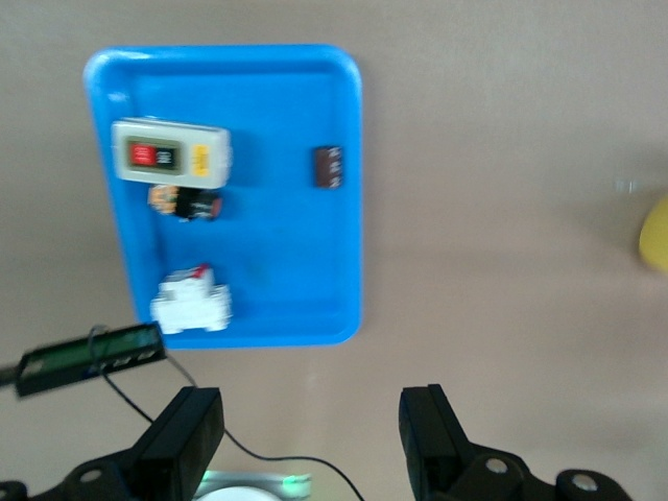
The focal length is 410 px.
Prompt: How far is the point at (x=311, y=91) located from the point at (x=529, y=405)?
[A] 14 inches
[B] 21 inches
Response: B

Prompt: what is distance between the point at (x=31, y=89) and the point at (x=110, y=397)
[A] 47 inches
[B] 16 inches
[C] 27 inches
[D] 9 inches
Response: B

Prompt: How far does the point at (x=437, y=99) sit from the point at (x=336, y=222)?
[A] 7 inches
[B] 14 inches
Response: A

Prompt: The point at (x=529, y=405) or the point at (x=437, y=99): which one is farther away from the camera?
[A] the point at (x=437, y=99)
[B] the point at (x=529, y=405)
Response: B

Prompt: How far off is the point at (x=650, y=255) from whoever took this picture?
[A] 19 inches
[B] 10 inches
Response: A

